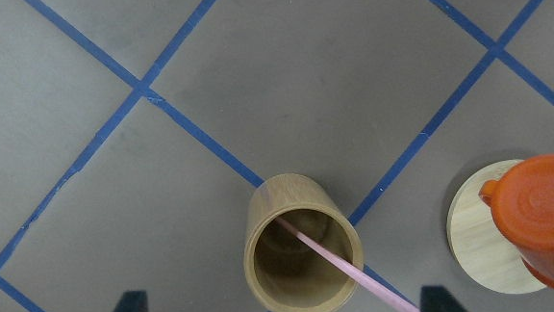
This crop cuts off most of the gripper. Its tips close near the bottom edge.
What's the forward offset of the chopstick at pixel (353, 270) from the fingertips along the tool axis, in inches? 5.3in
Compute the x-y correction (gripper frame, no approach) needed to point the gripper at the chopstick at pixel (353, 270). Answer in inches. Right 2.3in; down 1.7in
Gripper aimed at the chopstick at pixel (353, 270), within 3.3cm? No
